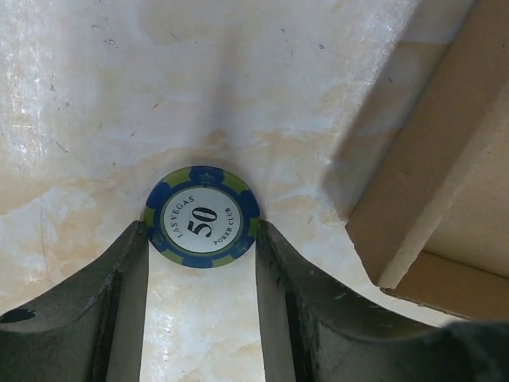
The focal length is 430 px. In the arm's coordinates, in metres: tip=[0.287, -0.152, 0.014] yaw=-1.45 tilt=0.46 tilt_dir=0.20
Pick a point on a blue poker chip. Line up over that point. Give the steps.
Blue poker chip: pixel (203, 212)
Spot straight below the gripper: (202, 233)
Offset right in the picture ≈ 0.000 m
Offset up in the picture ≈ 0.009 m
Picture right, in the arm's axes = (cos(yaw), sin(yaw)) = (cos(-1.45), sin(-1.45)) = (0.121, -0.993)
Picture up, in the arm's axes = (-sin(yaw), cos(yaw)) = (0.993, 0.121)
Move = offset right * picture right + offset up * picture up = 0.000 * (0.121, -0.993) + 0.009 * (0.993, 0.121) = (0.009, 0.001) m
New position = tip + move = (0.287, -0.152) + (0.009, 0.001) = (0.296, -0.151) m
Length of the move = sqrt(0.009^2 + 0.001^2) = 0.009 m
Lined up before moving (within 0.02 m)? 0.009 < 0.02, so yes
